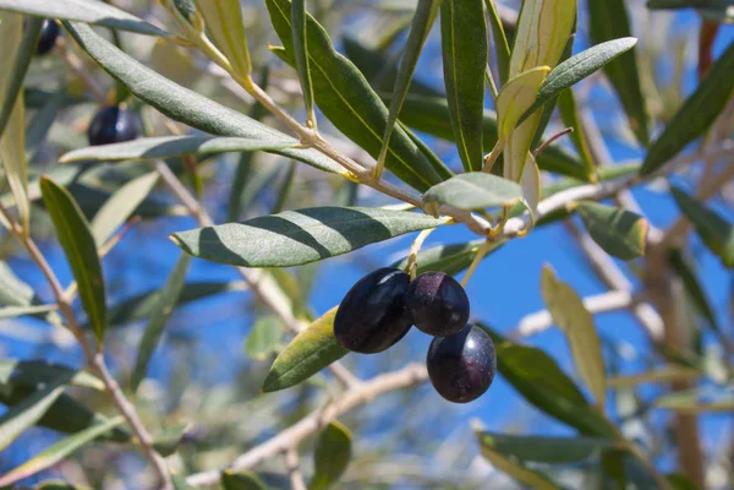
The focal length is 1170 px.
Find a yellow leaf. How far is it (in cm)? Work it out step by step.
Pixel: (576, 331)
Edges: (546, 265), (603, 404)
Span in pixels = sqrt((603 - 546)^2 + (404 - 265)^2) = 150 px
True span ≈ 4.1 cm
Distance from the camera = focal length * true span / span in pixels = 1170 * 4.1 / 150 = 32.0 cm
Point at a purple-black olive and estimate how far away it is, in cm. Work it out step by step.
Pixel: (373, 312)
Edges: (350, 349), (399, 270)
Span in pixels = sqrt((399 - 350)^2 + (349 - 270)^2) = 93 px
True span ≈ 1.8 cm
Distance from the camera = focal length * true span / span in pixels = 1170 * 1.8 / 93 = 22.6 cm
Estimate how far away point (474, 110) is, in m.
0.247
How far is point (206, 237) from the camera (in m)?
0.212
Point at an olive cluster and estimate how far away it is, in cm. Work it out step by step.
Pixel: (431, 316)
Edges: (350, 289), (494, 370)
Span in pixels = sqrt((494 - 350)^2 + (370 - 289)^2) = 165 px
True span ≈ 3.2 cm
Distance from the camera = focal length * true span / span in pixels = 1170 * 3.2 / 165 = 22.7 cm
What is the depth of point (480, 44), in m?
0.239
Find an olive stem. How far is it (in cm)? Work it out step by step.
Pixel: (415, 252)
Edges: (410, 279), (430, 228)
Span in pixels = sqrt((430 - 410)^2 + (279 - 228)^2) = 55 px
True span ≈ 1.1 cm
Distance from the camera = focal length * true span / span in pixels = 1170 * 1.1 / 55 = 23.4 cm
